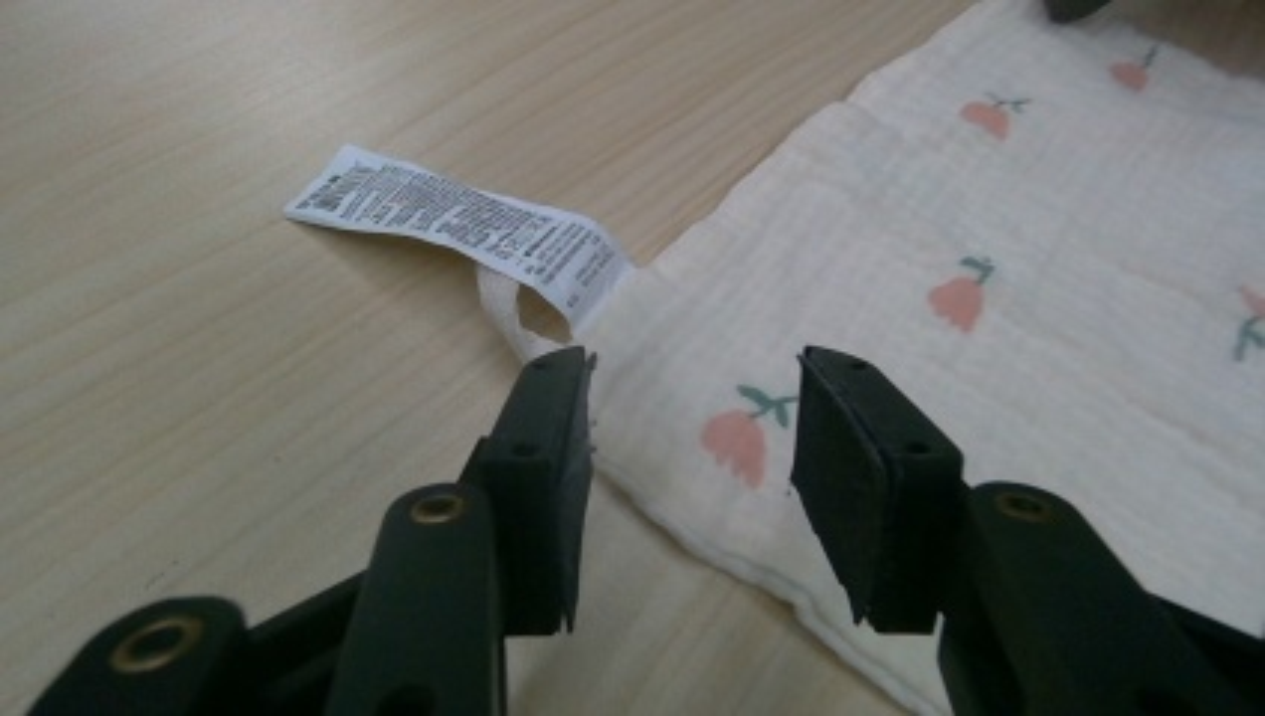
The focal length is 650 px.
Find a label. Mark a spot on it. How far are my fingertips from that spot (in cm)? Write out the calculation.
Where the fingertips would meet: at (688, 401), depth: about 11.4 cm
Label: at (460, 225), depth: about 16.6 cm
Forward = object depth - fingertip depth = 16.6 - 11.4 = 5.2 cm
Right of the fingertips: about -5.4 cm
Down from the fingertips: about -4.2 cm
Distance = sqrt(forward^2 + right^2 + down^2) = sqrt(5.2^2 + (-5.4)^2 + (-4.2)^2) = 8.6 cm
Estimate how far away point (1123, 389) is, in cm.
17.3
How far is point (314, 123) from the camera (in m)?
0.184
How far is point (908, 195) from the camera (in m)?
0.198
